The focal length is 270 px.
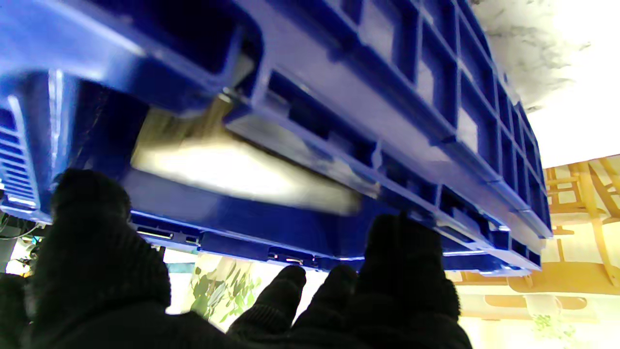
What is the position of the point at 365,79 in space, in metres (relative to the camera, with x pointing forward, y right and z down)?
(0.065, 0.015, -0.026)

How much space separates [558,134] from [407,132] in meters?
0.303

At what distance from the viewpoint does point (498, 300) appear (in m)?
0.500

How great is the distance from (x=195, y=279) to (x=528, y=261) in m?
0.959

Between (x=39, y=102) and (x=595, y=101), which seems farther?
(x=595, y=101)

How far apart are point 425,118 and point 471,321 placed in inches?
22.96

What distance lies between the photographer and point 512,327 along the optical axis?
1.531 feet

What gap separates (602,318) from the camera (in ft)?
1.356

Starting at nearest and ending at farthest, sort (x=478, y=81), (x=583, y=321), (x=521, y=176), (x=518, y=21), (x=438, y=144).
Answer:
(x=438, y=144)
(x=478, y=81)
(x=521, y=176)
(x=518, y=21)
(x=583, y=321)

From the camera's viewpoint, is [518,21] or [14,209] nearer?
[14,209]

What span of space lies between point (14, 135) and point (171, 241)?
15.4 cm

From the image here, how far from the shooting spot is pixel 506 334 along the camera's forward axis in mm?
466

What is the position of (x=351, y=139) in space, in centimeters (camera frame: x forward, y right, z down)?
(6.3, 1.1, -1.1)

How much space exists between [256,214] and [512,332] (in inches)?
20.51

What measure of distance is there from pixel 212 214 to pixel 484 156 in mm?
192

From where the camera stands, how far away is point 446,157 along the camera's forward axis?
91 mm

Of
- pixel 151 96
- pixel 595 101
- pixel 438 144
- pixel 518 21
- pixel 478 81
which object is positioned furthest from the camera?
pixel 595 101

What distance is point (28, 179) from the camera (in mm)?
98

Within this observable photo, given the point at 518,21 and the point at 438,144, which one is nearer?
the point at 438,144

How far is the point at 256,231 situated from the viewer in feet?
0.811

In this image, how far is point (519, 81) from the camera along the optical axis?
0.698 ft

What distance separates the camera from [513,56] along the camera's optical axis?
7.60 inches

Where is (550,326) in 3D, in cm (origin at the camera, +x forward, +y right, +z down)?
(44.0, 41.8, 23.8)
